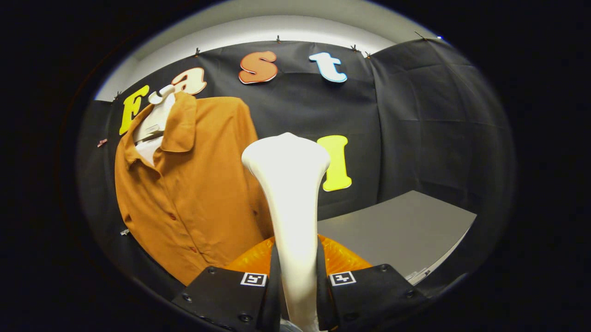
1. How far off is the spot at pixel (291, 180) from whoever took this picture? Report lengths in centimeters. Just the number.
11.8
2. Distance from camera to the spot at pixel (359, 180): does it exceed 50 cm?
Yes.
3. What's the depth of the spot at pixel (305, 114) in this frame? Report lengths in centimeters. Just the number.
68.1
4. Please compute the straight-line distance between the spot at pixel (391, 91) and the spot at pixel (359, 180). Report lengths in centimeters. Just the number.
68.8
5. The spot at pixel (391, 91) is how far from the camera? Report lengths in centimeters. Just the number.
67.5
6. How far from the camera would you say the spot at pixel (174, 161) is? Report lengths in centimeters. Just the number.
20.3
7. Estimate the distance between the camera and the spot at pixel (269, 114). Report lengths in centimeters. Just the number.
63.7
